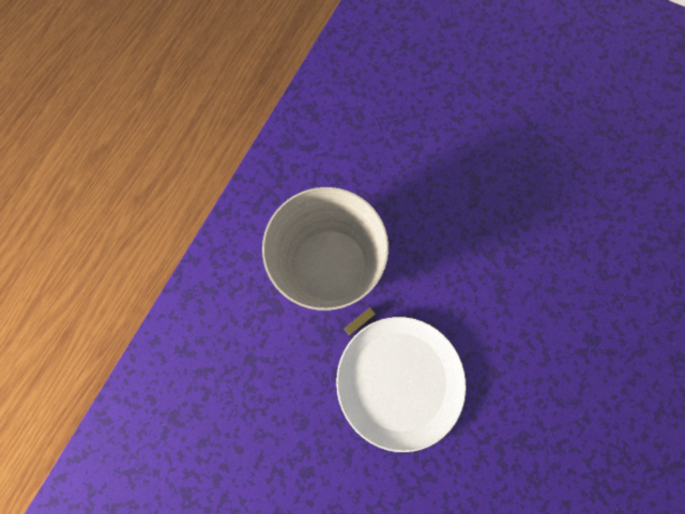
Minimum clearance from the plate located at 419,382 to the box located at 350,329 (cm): 0.5cm
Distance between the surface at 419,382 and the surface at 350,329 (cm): 12.8cm
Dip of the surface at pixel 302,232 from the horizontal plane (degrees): 79 deg
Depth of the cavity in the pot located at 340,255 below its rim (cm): 13.1cm
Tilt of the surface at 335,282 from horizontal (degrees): 0 deg
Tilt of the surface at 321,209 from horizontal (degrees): 81 deg
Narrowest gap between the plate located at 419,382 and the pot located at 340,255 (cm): 4.9cm
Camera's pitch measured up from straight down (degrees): 11 deg
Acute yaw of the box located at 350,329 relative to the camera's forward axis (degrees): 56 deg
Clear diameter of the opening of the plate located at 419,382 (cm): 18.1cm
